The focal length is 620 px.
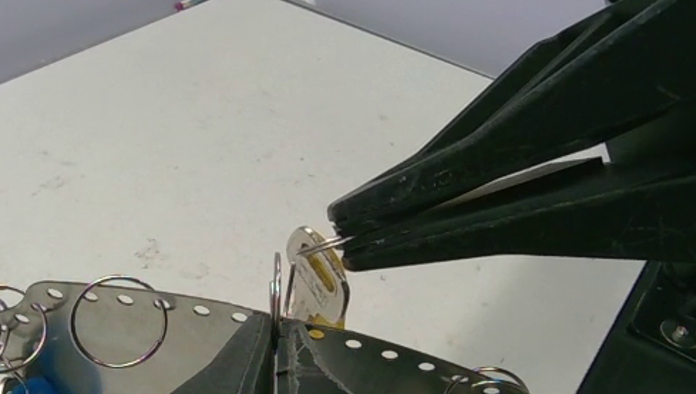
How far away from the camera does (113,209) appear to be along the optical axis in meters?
0.565

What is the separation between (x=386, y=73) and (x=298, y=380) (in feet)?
2.494

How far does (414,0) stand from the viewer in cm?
93.7

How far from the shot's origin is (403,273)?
1.779 feet

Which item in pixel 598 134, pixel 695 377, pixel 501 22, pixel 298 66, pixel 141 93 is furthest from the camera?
pixel 501 22

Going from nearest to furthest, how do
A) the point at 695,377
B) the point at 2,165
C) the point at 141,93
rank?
1. the point at 695,377
2. the point at 2,165
3. the point at 141,93

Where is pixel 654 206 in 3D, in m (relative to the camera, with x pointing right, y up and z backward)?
(0.054, -0.002, -0.113)

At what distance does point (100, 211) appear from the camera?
0.562m

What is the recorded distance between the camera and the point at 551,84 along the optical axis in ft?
0.389

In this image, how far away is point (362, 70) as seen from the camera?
830mm

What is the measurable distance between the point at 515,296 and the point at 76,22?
667 millimetres

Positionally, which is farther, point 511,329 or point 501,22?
point 501,22

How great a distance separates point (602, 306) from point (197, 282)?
1.141 feet

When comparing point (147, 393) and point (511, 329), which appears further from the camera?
point (511, 329)

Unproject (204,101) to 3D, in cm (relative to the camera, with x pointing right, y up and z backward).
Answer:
(-17.1, 11.2, -73.2)

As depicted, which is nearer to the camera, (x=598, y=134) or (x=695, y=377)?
(x=598, y=134)

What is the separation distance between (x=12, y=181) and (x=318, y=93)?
364 millimetres

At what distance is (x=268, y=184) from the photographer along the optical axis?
621mm

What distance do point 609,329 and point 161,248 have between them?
388mm

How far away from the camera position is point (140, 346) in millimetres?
146

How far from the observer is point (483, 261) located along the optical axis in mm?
568

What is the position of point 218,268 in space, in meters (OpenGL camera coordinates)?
(-0.112, -0.061, -0.522)

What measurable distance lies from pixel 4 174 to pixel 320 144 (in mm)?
326
